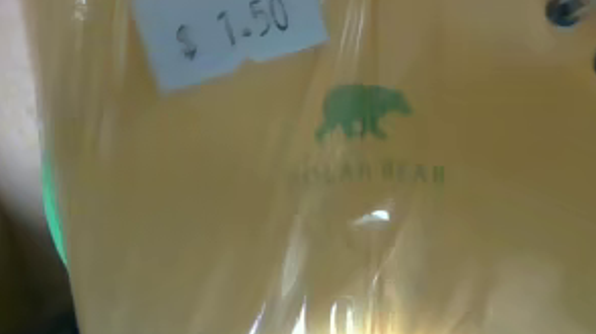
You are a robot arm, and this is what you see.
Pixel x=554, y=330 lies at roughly 7.7 cm from the camera.
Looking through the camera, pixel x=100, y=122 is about 7.2 cm away.
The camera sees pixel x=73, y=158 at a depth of 7.3 cm.
